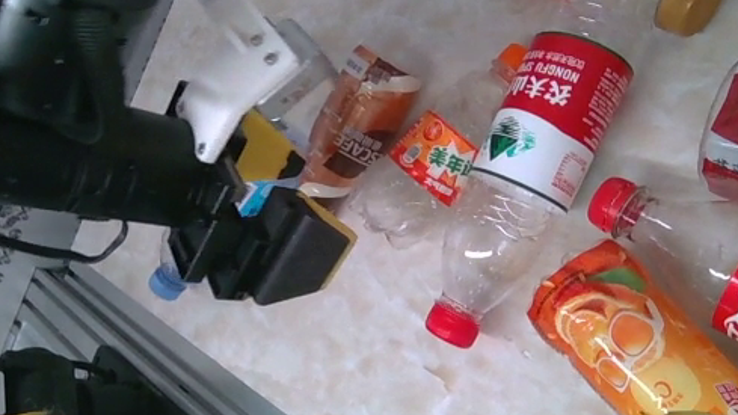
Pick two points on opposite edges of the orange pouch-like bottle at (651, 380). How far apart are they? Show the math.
Actual size ≈ 5.4 cm
Edges: (619, 414), (699, 332)
Size in the image = √((699 − 619)² + (414 − 332)²) = 115 px
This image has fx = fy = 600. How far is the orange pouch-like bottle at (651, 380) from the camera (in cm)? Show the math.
Distance = focal length × actual size ÷ size in the image = 600 × 5.4 ÷ 115 = 28.2 cm
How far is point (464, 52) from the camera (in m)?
0.45
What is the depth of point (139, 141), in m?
0.27
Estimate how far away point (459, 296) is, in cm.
35.7
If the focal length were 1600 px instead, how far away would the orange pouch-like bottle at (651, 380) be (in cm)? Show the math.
Distance = focal length × actual size ÷ size in the image = 1600 × 5.4 ÷ 115 = 75.1 cm
